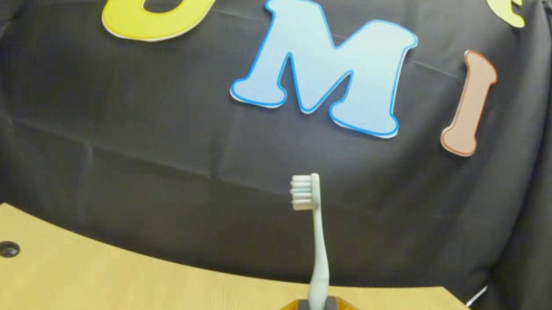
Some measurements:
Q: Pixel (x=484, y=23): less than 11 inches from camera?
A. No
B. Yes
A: A
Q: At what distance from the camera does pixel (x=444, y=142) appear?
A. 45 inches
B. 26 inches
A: B
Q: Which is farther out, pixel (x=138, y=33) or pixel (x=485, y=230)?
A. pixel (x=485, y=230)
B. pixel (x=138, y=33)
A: A
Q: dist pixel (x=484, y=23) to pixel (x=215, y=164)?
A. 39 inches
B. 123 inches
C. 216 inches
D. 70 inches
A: A
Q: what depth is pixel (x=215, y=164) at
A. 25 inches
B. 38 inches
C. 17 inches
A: A
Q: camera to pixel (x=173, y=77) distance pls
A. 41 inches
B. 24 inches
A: B
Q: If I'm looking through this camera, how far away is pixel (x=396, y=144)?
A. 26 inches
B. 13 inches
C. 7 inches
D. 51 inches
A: A
